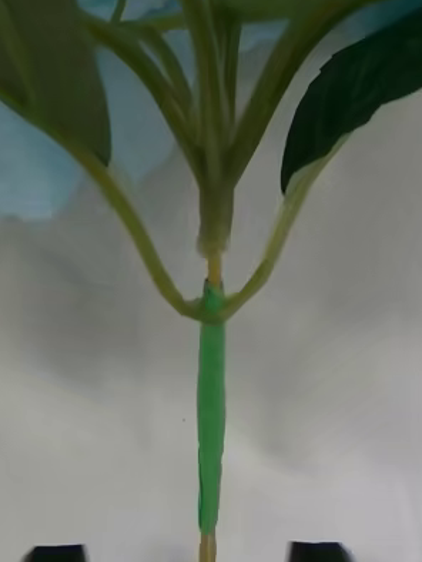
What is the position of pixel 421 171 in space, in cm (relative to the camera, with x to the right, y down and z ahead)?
(4.0, -2.1, 10.9)

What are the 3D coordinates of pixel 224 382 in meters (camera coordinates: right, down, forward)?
(0.003, 0.023, 0.126)

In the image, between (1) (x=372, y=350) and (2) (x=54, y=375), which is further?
(2) (x=54, y=375)

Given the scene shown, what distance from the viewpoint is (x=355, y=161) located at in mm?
112

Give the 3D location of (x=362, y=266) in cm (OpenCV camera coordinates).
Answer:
(3.0, -0.3, 11.5)

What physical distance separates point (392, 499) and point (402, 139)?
7.4 cm

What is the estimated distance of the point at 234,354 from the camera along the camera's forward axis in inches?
4.90

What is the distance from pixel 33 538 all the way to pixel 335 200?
0.117m

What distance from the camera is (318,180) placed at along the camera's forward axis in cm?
11.4

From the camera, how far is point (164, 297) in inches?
4.98

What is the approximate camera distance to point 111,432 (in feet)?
0.445

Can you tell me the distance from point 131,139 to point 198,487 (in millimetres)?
81

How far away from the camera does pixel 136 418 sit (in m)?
0.133

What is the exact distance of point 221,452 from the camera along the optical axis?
12.9cm

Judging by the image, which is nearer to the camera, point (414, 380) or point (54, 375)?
point (414, 380)

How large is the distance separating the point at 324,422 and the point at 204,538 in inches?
1.65

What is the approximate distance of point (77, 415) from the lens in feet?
0.450

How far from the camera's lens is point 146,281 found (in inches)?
5.01

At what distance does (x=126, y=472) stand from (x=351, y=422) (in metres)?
0.056
